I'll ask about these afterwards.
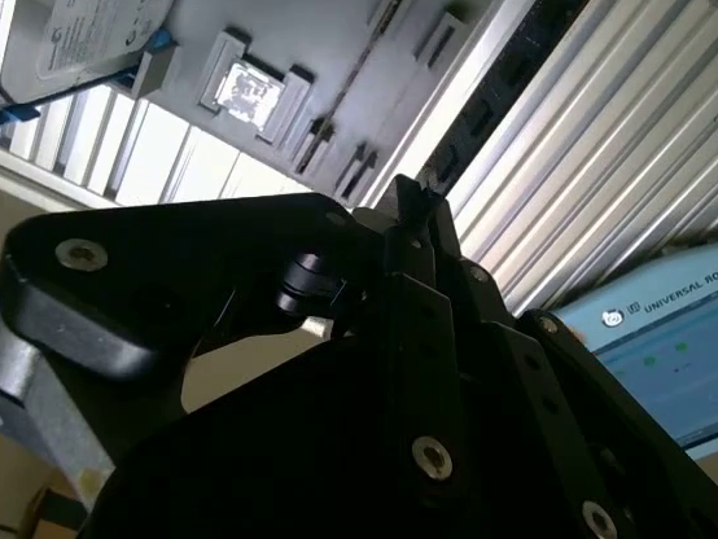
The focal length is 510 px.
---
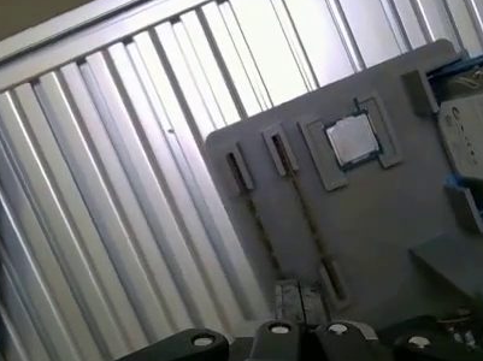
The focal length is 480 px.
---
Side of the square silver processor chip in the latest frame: right.
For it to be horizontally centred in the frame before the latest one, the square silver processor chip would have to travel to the right.
